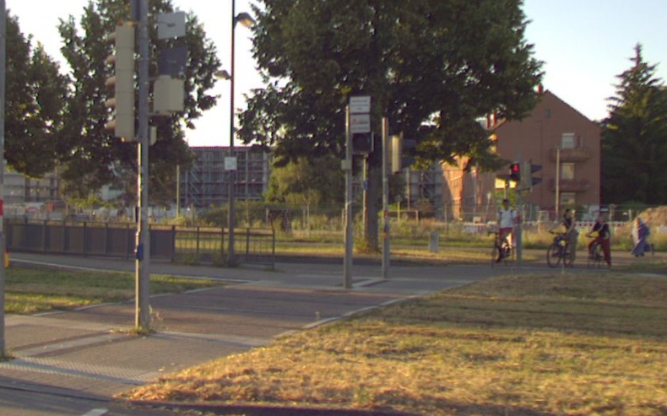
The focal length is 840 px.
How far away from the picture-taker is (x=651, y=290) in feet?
52.0

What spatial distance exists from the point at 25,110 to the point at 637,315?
1237 inches

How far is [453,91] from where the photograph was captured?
105ft

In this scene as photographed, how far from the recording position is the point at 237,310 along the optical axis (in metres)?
12.3

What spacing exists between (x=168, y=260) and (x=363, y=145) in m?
11.4

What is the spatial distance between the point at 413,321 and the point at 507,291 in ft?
16.9

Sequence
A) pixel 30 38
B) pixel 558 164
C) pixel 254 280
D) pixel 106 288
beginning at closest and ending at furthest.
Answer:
pixel 106 288, pixel 254 280, pixel 30 38, pixel 558 164

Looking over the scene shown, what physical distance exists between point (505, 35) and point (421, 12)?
14.3 feet

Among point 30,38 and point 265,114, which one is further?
point 30,38

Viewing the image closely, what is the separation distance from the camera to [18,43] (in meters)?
37.2

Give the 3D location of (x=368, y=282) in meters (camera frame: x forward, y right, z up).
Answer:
(17.62, 0.66, -1.48)

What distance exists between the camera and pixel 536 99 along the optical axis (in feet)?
104

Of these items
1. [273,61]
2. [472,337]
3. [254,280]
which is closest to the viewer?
[472,337]

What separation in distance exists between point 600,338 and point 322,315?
3792 millimetres

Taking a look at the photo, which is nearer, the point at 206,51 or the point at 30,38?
the point at 206,51

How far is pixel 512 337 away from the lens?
9471mm

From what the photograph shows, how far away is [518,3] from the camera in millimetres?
29126

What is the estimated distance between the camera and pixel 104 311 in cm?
1201

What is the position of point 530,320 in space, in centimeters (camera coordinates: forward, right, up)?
(1148, 246, -139)

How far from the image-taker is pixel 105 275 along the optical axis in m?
17.9

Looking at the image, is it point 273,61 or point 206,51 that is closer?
point 273,61

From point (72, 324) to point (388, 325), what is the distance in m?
3.97

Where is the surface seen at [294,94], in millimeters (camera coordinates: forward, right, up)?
(30612, -1457, 3984)
